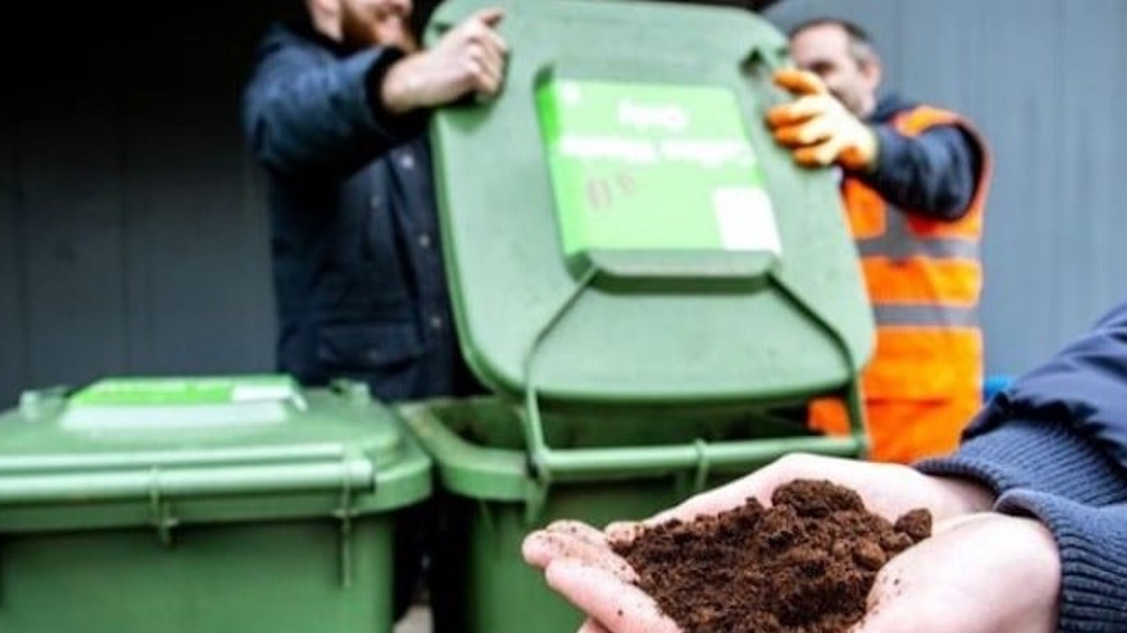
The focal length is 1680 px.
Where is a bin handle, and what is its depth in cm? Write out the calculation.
Pixel: (671, 453)
Opposite edges: (528, 439), (862, 412)
Size in the image = √((862 - 528)² + (439 - 412)²) = 335 px
Physical size ≈ 42.5 cm
Distance = focal length × physical size / size in the image = 1680 × 42.5 / 335 = 213.1 cm
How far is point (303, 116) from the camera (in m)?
2.509
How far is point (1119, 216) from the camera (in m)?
4.064
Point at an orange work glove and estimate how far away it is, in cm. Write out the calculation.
Pixel: (819, 125)
Opposite edges: (775, 82), (872, 167)
Size in the image = √((872 - 775)² + (167 - 82)²) = 129 px
Physical size ≈ 19.2 cm
Distance = focal length × physical size / size in the image = 1680 × 19.2 / 129 = 250.0 cm
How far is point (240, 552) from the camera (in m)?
2.074
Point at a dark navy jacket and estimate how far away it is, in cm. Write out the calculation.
Pixel: (351, 223)
Opposite edges: (300, 29), (395, 397)
Size in the image = √((395 - 300)² + (397 - 29)²) = 380 px
Physical size ≈ 64.0 cm
Distance = focal length × physical size / size in the image = 1680 × 64.0 / 380 = 282.9 cm
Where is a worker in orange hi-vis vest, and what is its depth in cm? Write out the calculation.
Pixel: (896, 233)
Opposite edges: (848, 22), (943, 451)
Size in the image = √((943 - 848)² + (451 - 22)²) = 439 px
Physical size ≈ 78.8 cm
Distance = focal length × physical size / size in the image = 1680 × 78.8 / 439 = 301.6 cm
